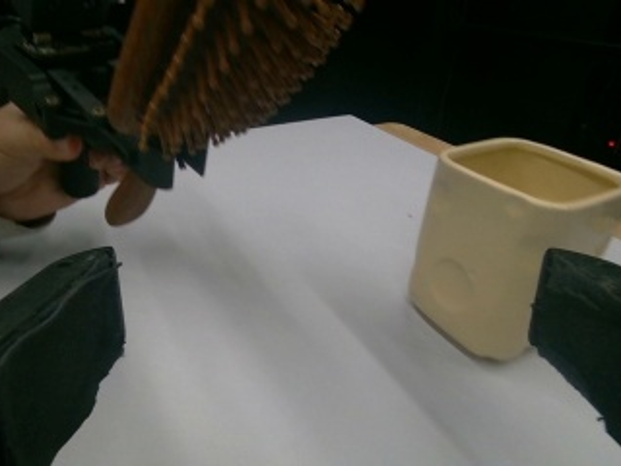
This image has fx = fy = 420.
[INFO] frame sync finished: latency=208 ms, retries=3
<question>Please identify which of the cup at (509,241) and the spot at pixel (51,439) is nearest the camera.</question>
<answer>spot at pixel (51,439)</answer>
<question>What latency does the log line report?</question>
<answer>208 ms</answer>
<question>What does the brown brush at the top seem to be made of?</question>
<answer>Wood, or something wood-like</answer>
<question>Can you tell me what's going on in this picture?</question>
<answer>A hand at the left holds a dark gripper-like device near a brown bristled brush, over a white surface where a cream-coloured mug stands, with two dark gripper fingers at the edges of the view.</answer>
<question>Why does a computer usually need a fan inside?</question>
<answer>A fan moves air over hot parts such as the processor so they don't overheat.</answer>
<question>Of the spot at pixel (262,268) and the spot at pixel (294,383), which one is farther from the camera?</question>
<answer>spot at pixel (262,268)</answer>
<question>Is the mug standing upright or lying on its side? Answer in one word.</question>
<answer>Upright</answer>
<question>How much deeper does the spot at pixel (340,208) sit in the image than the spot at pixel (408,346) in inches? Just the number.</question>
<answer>6.0</answer>
